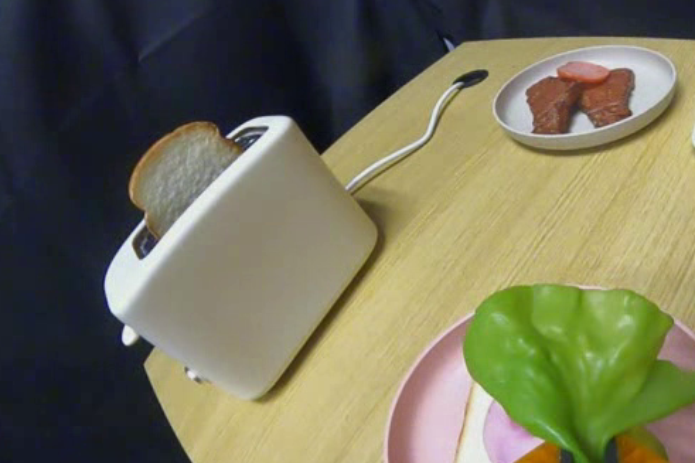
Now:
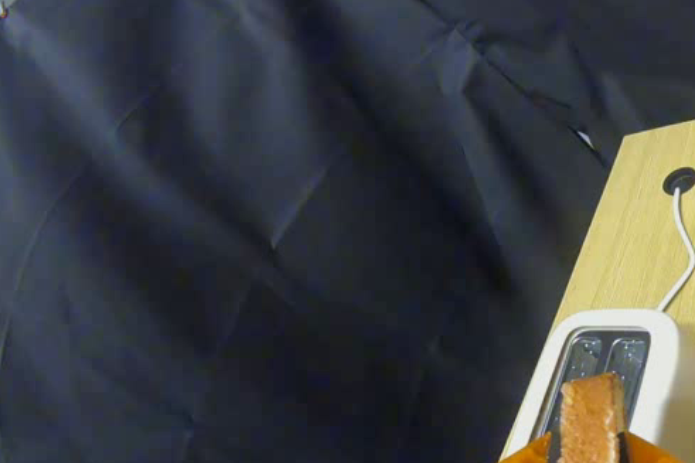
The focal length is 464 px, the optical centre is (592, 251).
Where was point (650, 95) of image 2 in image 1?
[517, 19]
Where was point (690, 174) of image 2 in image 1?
[481, 75]
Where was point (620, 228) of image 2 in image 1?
[399, 108]
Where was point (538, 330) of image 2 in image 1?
hidden
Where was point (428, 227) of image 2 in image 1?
[269, 89]
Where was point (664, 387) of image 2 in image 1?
[239, 179]
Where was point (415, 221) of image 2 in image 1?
[260, 81]
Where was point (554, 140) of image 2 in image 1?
[416, 37]
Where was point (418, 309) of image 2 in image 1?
hidden
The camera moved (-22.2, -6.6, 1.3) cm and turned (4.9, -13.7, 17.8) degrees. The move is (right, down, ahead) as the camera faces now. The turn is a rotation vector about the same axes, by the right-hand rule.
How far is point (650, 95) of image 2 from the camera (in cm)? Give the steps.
In image 1: (517, 19)
Lens distortion: too large to triangulate
Depth ≈ 90.6 cm
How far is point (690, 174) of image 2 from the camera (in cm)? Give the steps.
In image 1: (481, 75)
Lens distortion: too large to triangulate
Depth ≈ 64.0 cm
